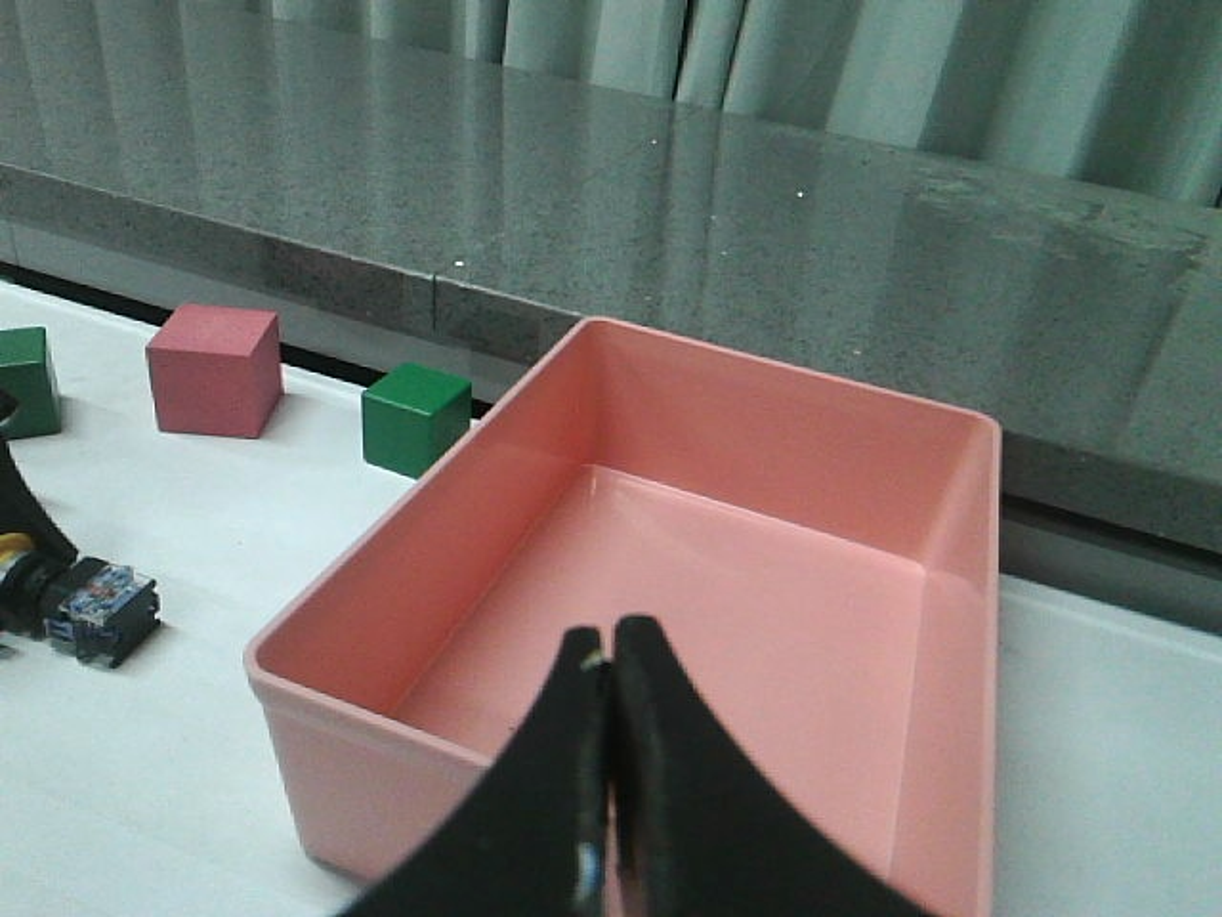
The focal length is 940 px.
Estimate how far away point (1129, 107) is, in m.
1.012
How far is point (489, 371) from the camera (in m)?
0.613
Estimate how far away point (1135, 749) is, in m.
0.452
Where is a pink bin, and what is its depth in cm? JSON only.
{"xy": [795, 516], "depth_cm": 56.3}
